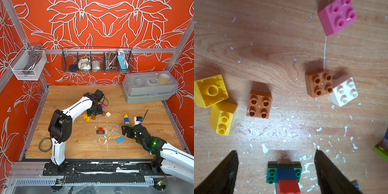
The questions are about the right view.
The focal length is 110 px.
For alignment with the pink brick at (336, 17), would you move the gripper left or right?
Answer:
right
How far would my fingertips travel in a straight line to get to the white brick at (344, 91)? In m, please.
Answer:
0.128 m
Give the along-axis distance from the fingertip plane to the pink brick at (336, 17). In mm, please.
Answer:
98 mm
